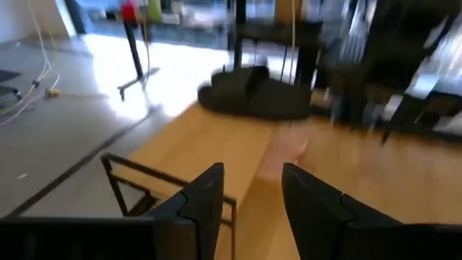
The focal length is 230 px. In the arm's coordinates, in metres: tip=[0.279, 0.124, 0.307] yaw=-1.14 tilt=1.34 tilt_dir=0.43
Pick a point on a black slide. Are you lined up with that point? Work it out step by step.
Black slide: at (246, 94)
Going straight down, the gripper lands: below the picture
Gap right in the picture ≈ 0.014 m
Gap up in the picture ≈ 0.326 m
Picture right, in the arm's axes = (cos(yaw), sin(yaw)) = (cos(-1.14), sin(-1.14)) = (0.418, -0.909)
Picture up, in the arm's axes = (-sin(yaw), cos(yaw)) = (0.909, 0.418)
Move = gap right × picture right + gap up × picture up = 0.014 × (0.418, -0.909) + 0.326 × (0.909, 0.418) = (0.302, 0.124) m
Target = tip + move = (0.279, 0.124) + (0.302, 0.124) = (0.581, 0.248) m
Distance to move = √(0.302² + 0.124²) = 0.326 m
Lined up (within 0.02 m)? 0.326 ≥ 0.02, so no
